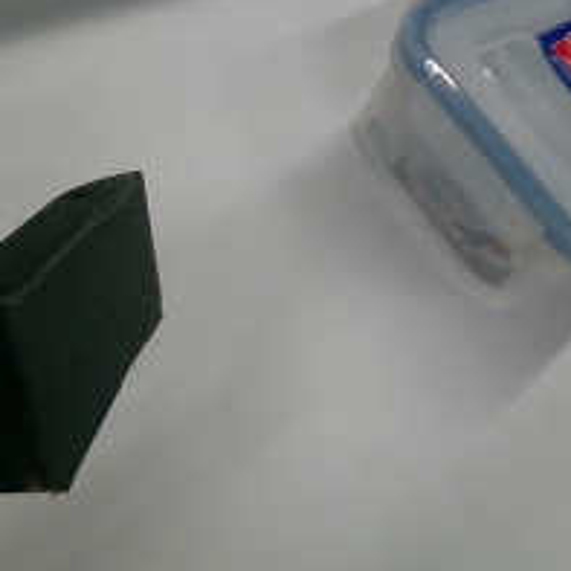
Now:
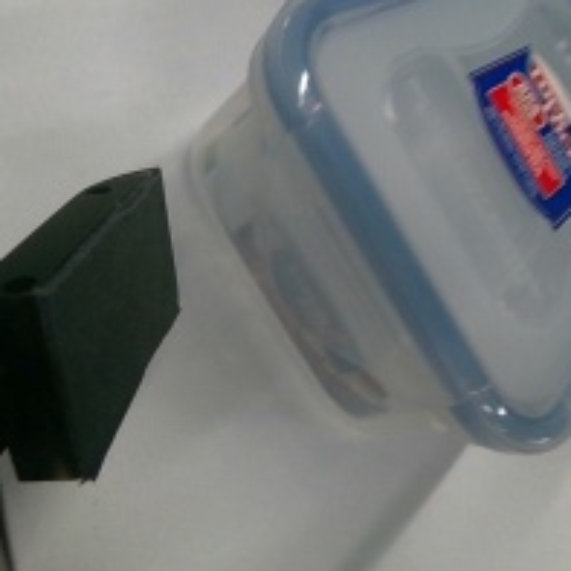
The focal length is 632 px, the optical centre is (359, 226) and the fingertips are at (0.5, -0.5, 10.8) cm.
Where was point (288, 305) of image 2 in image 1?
[436, 206]
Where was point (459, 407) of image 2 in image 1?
[549, 233]
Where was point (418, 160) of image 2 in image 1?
[507, 94]
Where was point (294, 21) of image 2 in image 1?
[412, 21]
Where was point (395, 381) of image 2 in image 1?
[509, 231]
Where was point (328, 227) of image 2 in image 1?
[452, 139]
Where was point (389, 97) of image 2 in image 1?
[481, 56]
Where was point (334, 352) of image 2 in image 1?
[469, 228]
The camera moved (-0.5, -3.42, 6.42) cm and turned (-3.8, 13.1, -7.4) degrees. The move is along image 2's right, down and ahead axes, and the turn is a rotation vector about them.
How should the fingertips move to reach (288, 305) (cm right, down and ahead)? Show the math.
Match in image 1: (436, 206)
Lens distortion: small
Without the rotation = (436, 206) rotated by (3.8, -13.1, 7.4) degrees = (296, 165)
Parallax in y = 165 - 305 = -140 px
Pixels from centre = 165 - 226 = -61 px
Depth = (focal length · move down - pixels from centre · move ahead) / parallax = (632 · (-3.42) - (-61) · 6.42) / (-140) = (-2161.44 - (-391.62)) / (-140) = -1769.82 / (-140) = 12.6 cm
Right of the camera = (x - centre x) · depth / focal length = (288 - 359) · 12.6 / 632 = -1.4 cm
Down from the camera = (y - centre y) · depth / focal length = (305 - 226) · 12.6 / 632 = 1.6 cm
From the fingertips = (right, down, depth) - fingertips = (-1.4, 1.6, 12.6) - (0.5, -0.5, 10.8) = (-1.9, 2.1, 1.8) cm
Is that point where the fingertips would close? no
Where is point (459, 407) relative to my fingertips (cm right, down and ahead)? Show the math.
Match in image 1: (549, 233)
Lens distortion: small
Without the rotation = (549, 233) rotated by (3.8, -13.1, 7.4) degrees = (400, 206)
Parallax in y = 206 - 407 = -201 px
Pixels from centre = 206 - 226 = -20 px
Depth = (focal length · move down - pixels from centre · move ahead) / parallax = (632 · (-3.42) - (-20) · 6.42) / (-201) = (-2161.44 - (-128.4)) / (-201) = -2033.04 / (-201) = 10.1 cm
Right of the camera = (x - centre x) · depth / focal length = (459 - 359) · 10.1 / 632 = 1.6 cm
Down from the camera = (y - centre y) · depth / focal length = (407 - 226) · 10.1 / 632 = 2.9 cm
From the fingertips = (right, down, depth) - fingertips = (1.6, 2.9, 10.1) - (0.5, -0.5, 10.8) = (1.1, 3.4, -0.7) cm
Is that point where the fingertips would close? no
